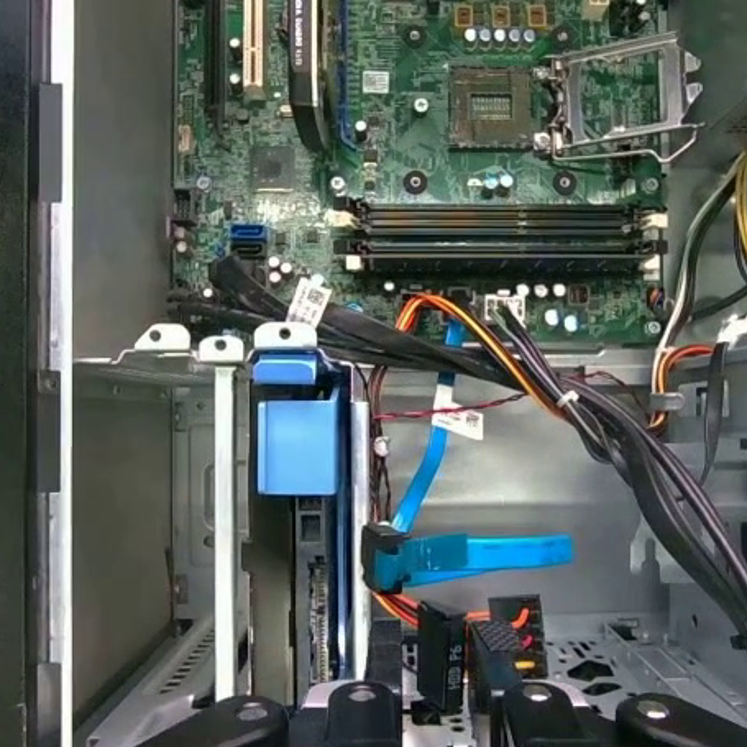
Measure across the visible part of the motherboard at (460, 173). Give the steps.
True span ≈ 24.4 cm
Endpoints: (174, 173), (662, 173)
Span in the image = 662 − 174 = 488 px
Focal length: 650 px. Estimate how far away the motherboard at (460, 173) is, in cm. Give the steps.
Distance from the camera = focal length × true span / span in the image = 650 × 24.4 / 488 = 32.5 cm
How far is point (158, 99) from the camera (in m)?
0.300
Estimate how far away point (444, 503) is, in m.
0.339
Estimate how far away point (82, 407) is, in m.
0.230
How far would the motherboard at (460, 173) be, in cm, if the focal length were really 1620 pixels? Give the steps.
Distance from the camera = focal length × true span / span in the image = 1620 × 24.4 / 488 = 81.0 cm
